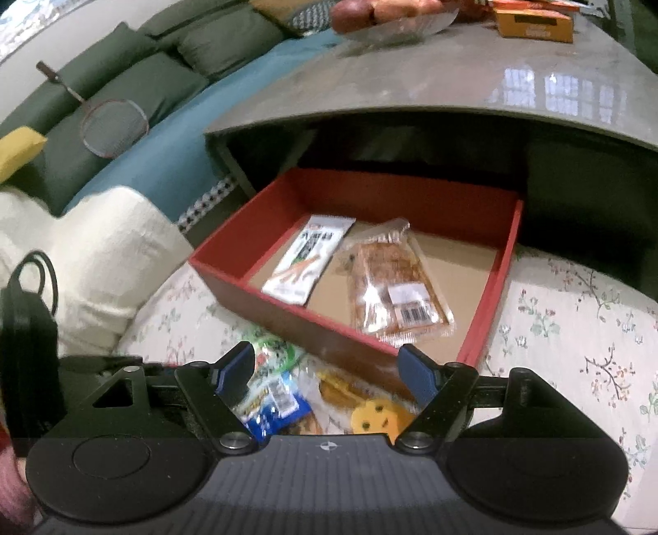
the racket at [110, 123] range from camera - 65.8 centimeters
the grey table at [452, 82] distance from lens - 22.2 centimeters
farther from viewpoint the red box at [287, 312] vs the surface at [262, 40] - the surface at [262, 40]
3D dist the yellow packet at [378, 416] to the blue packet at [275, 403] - 8.1 centimeters
